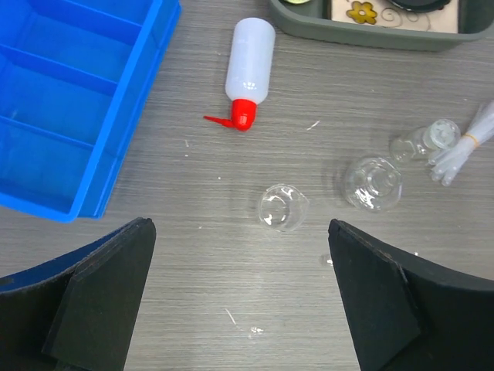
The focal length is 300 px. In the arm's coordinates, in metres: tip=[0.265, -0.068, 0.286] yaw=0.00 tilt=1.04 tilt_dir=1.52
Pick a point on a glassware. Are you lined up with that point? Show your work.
Glassware: at (373, 183)
Where the gripper would land if it went straight down: (225, 232)
Error right in the image ≈ 0.182 m
Error up in the image ≈ 0.059 m
Image right, in the arm's axes = (cos(yaw), sin(yaw)) = (cos(0.00), sin(0.00)) = (1.000, 0.000)
Image up, in the arm's axes = (-sin(yaw), cos(yaw)) = (0.000, 1.000)
Move = error right × image right + error up × image up = 0.182 × (1.000, 0.000) + 0.059 × (0.000, 1.000) = (0.182, 0.059) m
Target = tip + move = (0.265, -0.068) + (0.182, 0.059) = (0.447, -0.009) m
Distance to move = √(0.182² + 0.059²) = 0.191 m
Lined up (within 0.02 m)? 0.191 ≥ 0.02, so no
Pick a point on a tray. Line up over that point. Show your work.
Tray: at (306, 21)
Where the gripper would land if it went straight down: (225, 232)
Error right in the image ≈ 0.104 m
Error up in the image ≈ 0.280 m
Image right, in the arm's axes = (cos(yaw), sin(yaw)) = (cos(0.00), sin(0.00)) = (1.000, 0.000)
Image up, in the arm's axes = (-sin(yaw), cos(yaw)) = (0.000, 1.000)
Move = error right × image right + error up × image up = 0.104 × (1.000, 0.000) + 0.280 × (0.000, 1.000) = (0.104, 0.280) m
Target = tip + move = (0.265, -0.068) + (0.104, 0.280) = (0.369, 0.212) m
Distance to move = √(0.104² + 0.280²) = 0.299 m
Lined up already (within 0.02 m)? 0.299 ≥ 0.02, so no
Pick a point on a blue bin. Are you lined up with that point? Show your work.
Blue bin: at (79, 59)
Where the gripper would land if it went straight down: (225, 232)
Error right in the image ≈ -0.212 m
Error up in the image ≈ 0.246 m
Image right, in the arm's axes = (cos(yaw), sin(yaw)) = (cos(0.00), sin(0.00)) = (1.000, 0.000)
Image up, in the arm's axes = (-sin(yaw), cos(yaw)) = (0.000, 1.000)
Move = error right × image right + error up × image up = -0.212 × (1.000, 0.000) + 0.246 × (0.000, 1.000) = (-0.212, 0.246) m
Target = tip + move = (0.265, -0.068) + (-0.212, 0.246) = (0.053, 0.178) m
Distance to move = √((-0.212)² + 0.246²) = 0.325 m
Lined up (within 0.02 m)? 0.325 ≥ 0.02, so no
